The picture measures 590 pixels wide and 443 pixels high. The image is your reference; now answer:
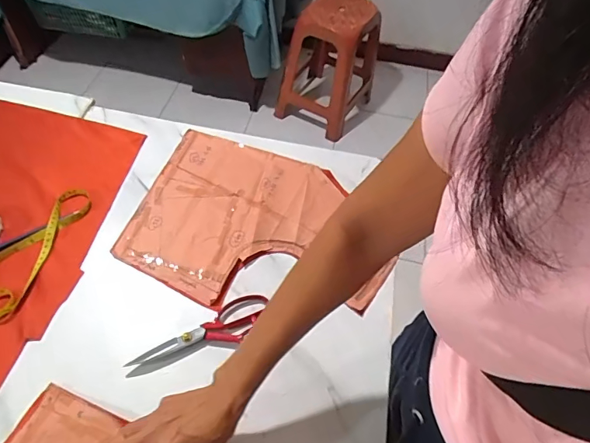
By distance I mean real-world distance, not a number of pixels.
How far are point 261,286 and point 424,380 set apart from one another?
0.298 metres

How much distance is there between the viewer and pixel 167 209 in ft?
2.319

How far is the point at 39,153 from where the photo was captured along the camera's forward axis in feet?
2.391

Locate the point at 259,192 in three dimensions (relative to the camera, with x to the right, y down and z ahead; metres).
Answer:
(-0.061, -0.050, 0.747)

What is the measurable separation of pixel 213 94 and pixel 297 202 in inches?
52.69

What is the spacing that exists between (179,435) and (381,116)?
189.5 cm

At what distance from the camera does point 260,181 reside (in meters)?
0.760

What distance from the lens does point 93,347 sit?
557 mm

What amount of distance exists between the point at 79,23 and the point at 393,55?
1.396 meters

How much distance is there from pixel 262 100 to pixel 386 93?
59.7 cm

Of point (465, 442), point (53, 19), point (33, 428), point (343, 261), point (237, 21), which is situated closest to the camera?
point (465, 442)

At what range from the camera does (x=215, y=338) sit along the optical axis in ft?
1.911

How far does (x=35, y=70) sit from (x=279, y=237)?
189.3 centimetres

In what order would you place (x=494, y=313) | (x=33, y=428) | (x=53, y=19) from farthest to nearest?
1. (x=53, y=19)
2. (x=33, y=428)
3. (x=494, y=313)

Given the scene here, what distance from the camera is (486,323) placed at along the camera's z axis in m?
0.226

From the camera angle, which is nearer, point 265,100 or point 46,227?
point 46,227

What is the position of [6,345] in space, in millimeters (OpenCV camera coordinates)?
(-388, 167, 560)

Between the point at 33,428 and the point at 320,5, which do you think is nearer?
the point at 33,428

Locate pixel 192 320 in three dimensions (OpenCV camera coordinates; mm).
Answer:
(-141, 136, 593)

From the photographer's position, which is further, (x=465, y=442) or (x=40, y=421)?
(x=40, y=421)

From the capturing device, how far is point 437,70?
7.382 ft

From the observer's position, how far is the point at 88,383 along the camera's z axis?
531mm

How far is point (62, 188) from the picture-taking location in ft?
2.303
